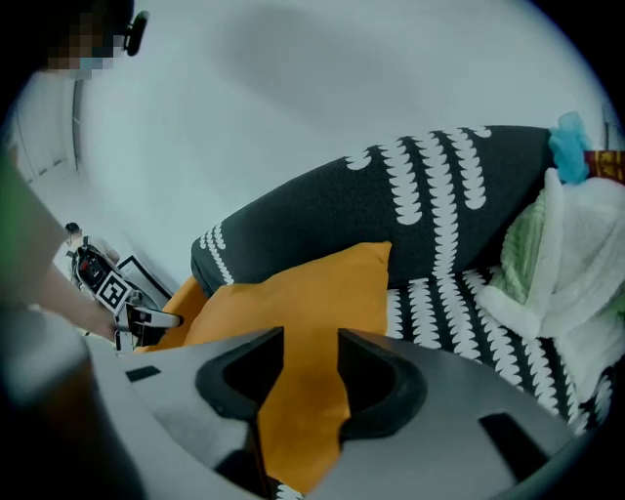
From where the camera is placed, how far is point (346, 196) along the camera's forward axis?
0.889 feet

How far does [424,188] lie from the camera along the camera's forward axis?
0.691 ft

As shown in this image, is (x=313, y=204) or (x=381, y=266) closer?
(x=381, y=266)

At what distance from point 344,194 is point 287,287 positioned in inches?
7.85

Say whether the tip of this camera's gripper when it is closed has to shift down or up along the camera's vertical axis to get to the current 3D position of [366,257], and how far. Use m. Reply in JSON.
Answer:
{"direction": "up", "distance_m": 0.047}

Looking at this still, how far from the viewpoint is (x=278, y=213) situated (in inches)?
13.37

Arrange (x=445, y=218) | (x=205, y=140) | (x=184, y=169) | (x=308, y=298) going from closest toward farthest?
(x=308, y=298) → (x=445, y=218) → (x=205, y=140) → (x=184, y=169)

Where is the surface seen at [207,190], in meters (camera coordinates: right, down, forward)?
(-0.366, -0.218, 0.430)

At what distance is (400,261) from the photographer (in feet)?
0.94

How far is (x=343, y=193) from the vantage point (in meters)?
0.27

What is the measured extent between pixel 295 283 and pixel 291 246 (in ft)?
0.52

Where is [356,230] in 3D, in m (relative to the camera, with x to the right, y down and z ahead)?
(0.089, -0.045, 0.287)

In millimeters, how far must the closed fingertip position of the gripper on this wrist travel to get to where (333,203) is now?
240

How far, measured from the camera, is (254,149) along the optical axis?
322 mm

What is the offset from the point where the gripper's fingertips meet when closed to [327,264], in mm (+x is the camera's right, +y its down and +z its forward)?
(31, -36, 124)

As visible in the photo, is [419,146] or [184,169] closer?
[419,146]

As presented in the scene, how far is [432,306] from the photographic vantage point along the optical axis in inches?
9.61

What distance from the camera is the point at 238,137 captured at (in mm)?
308

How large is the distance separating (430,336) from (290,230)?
0.36 metres

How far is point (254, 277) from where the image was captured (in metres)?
0.45

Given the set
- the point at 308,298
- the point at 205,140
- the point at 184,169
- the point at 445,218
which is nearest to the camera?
the point at 308,298

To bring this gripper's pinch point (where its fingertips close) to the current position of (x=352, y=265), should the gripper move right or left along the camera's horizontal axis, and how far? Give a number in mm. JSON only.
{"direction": "right", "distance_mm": 67}

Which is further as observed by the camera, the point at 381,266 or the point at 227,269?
the point at 227,269

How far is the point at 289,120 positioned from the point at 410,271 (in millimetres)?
437

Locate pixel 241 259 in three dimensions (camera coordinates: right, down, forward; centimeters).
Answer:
(-22.6, 1.9, 44.4)

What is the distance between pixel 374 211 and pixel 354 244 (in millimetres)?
78

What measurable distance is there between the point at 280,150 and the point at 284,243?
0.752 feet
